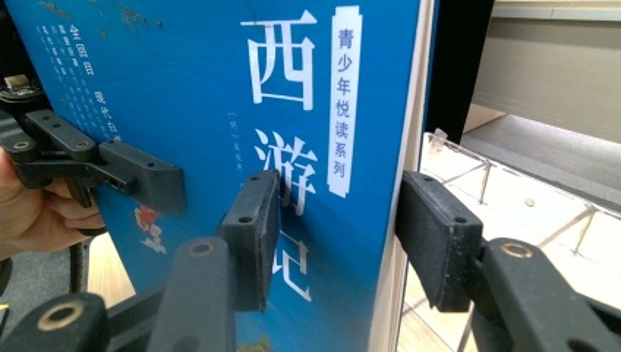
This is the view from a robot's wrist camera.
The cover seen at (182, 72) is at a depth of 12.0 centimetres.
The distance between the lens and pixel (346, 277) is 9.8 centimetres.
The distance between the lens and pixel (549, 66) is 124.1 centimetres.
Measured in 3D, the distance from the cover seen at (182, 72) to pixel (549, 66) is 154.5 centimetres.
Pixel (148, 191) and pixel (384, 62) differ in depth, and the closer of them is pixel (384, 62).
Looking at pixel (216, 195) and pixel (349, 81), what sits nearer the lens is pixel (349, 81).
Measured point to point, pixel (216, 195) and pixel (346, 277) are 6.8 centimetres apart.
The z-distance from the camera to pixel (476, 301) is 6.9 centimetres.
